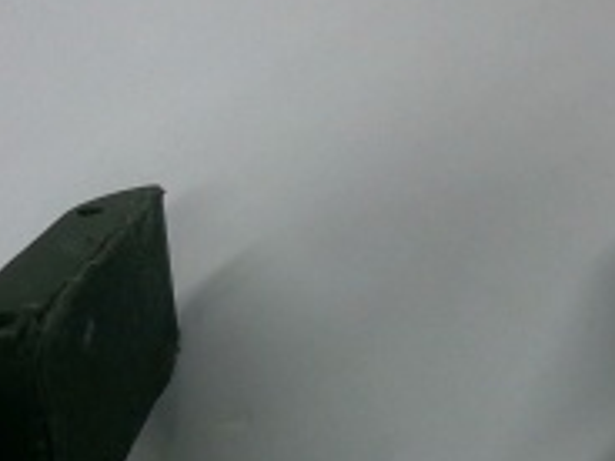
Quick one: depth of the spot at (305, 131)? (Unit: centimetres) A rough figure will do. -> 12 cm.
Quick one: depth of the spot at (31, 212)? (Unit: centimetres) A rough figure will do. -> 11 cm.
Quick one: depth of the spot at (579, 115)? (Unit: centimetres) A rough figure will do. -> 11 cm.
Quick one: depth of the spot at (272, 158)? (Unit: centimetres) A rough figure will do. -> 12 cm.
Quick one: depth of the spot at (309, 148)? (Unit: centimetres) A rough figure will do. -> 12 cm.
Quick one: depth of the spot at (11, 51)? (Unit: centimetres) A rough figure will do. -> 13 cm.
